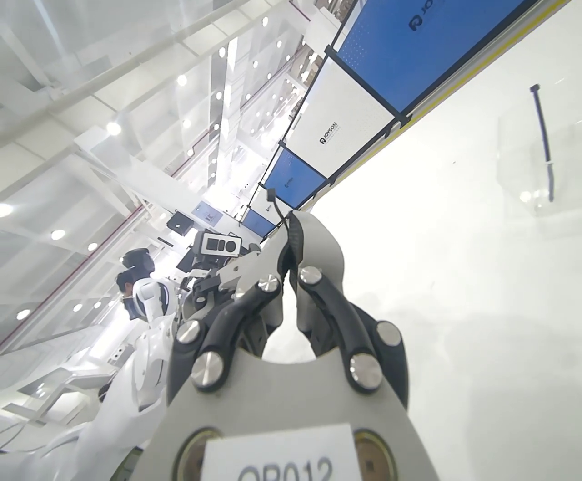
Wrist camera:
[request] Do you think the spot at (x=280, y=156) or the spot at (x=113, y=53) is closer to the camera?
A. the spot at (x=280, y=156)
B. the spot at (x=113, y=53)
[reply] A
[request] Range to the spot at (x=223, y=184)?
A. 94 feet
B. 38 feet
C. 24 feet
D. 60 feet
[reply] C
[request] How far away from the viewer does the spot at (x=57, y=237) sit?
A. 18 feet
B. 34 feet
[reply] A
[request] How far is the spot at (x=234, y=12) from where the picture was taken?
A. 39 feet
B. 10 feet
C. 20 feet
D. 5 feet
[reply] C
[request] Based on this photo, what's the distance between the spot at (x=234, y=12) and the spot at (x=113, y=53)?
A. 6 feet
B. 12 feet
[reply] B
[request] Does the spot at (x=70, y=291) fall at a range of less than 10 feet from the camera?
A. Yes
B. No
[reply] B
